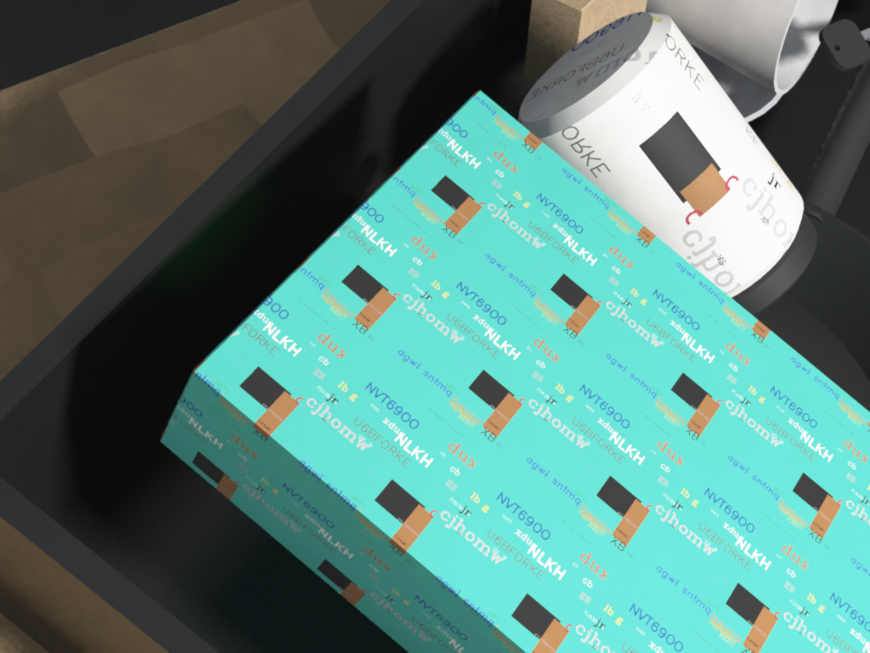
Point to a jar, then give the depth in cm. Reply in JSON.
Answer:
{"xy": [675, 156], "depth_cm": 65.4}

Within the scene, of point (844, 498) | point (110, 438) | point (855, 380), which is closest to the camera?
point (844, 498)

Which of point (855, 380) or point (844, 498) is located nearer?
point (844, 498)

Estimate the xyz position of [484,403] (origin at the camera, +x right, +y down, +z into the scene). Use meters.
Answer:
(0.018, 0.028, 0.542)

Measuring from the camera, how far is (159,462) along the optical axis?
722 millimetres

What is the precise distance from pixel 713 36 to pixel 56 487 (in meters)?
0.427

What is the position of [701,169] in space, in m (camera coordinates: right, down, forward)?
(0.119, -0.070, 0.659)

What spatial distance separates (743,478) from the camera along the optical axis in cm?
56.8

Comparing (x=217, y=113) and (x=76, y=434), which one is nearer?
(x=76, y=434)

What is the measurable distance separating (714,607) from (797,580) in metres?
0.040

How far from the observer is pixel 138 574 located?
69.7 cm

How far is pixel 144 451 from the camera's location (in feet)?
2.373

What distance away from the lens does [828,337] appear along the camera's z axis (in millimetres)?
771

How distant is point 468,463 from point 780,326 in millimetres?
297

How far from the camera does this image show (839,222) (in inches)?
30.00

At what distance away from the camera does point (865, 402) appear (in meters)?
0.752

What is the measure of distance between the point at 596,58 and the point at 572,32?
0.094 metres

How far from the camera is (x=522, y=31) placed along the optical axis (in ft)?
2.894
